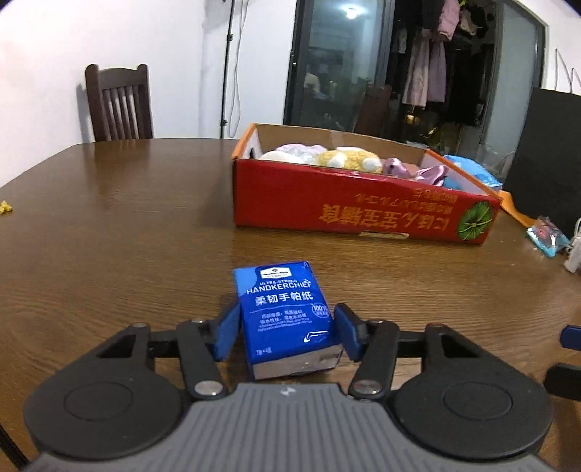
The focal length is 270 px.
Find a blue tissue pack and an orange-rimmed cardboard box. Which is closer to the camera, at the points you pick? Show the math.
Blue tissue pack: at (289, 328), depth ≈ 12.9 cm
Orange-rimmed cardboard box: at (281, 195), depth ≈ 24.7 cm
Compare the depths: 12.9 < 24.7
Answer: blue tissue pack
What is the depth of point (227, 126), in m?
1.669
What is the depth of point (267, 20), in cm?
128.8
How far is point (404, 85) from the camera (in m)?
2.554
